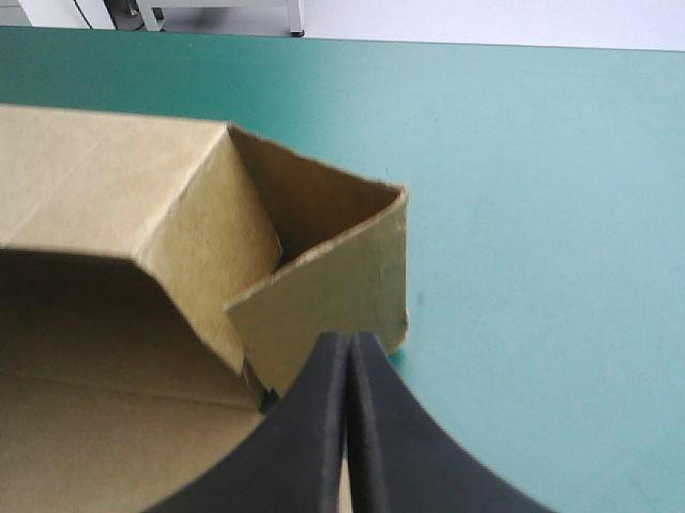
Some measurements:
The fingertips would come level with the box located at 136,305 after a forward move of 0.285 metres.
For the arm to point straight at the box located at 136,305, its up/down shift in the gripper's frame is 0.139 metres down.
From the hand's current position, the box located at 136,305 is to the left.
